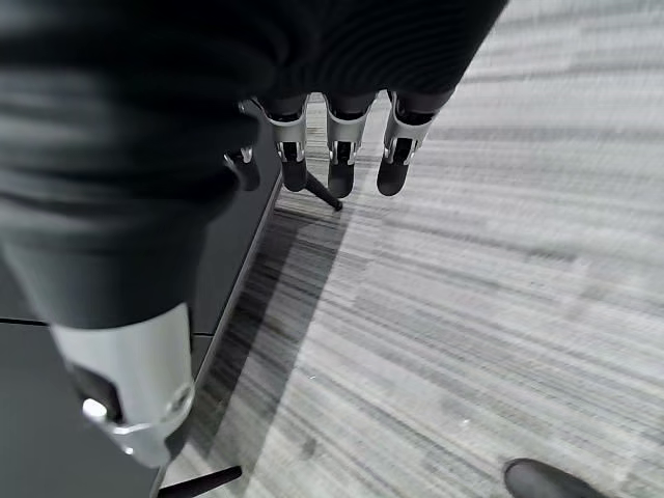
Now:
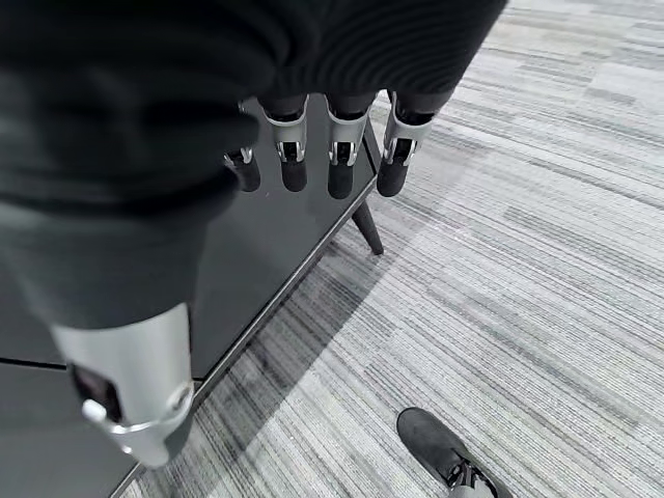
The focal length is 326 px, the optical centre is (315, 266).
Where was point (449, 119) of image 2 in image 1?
hidden
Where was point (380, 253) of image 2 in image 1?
[340, 208]
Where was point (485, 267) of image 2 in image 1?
[424, 184]
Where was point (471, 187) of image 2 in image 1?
hidden
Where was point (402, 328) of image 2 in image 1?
[373, 259]
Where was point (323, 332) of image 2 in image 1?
[315, 288]
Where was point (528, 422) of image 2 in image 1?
[488, 292]
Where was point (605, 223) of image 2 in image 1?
[511, 108]
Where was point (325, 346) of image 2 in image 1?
[319, 297]
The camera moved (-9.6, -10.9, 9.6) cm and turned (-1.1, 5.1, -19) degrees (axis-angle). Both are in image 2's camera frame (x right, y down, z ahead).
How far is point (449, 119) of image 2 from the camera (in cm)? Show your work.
In image 1: hidden, so can't triangulate
Estimated depth ≈ 76.1 cm
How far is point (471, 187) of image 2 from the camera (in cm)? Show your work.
In image 1: hidden, so can't triangulate
Estimated depth ≈ 66.6 cm
